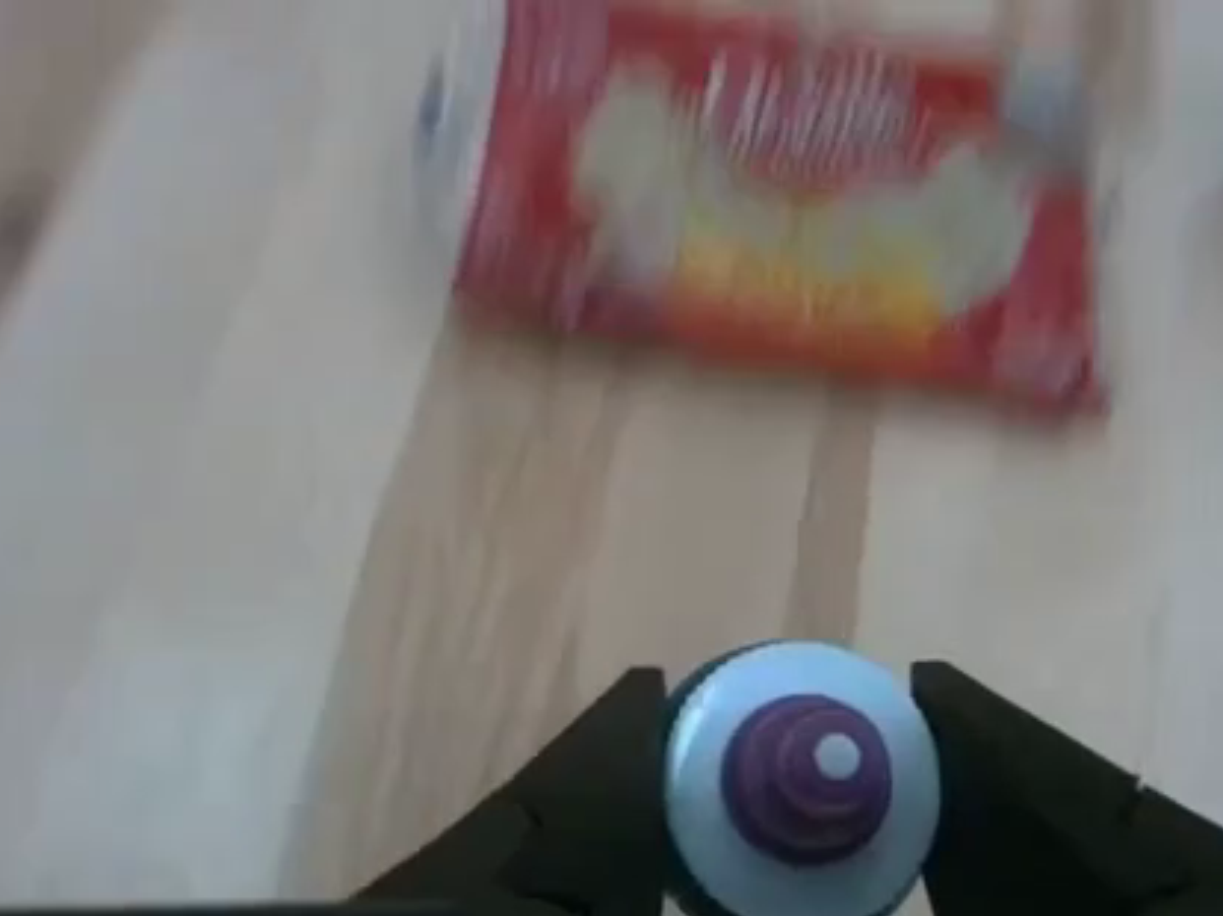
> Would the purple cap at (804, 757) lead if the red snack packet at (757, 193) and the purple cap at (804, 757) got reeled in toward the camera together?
Yes.
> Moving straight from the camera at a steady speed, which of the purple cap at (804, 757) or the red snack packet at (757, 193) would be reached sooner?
The purple cap.
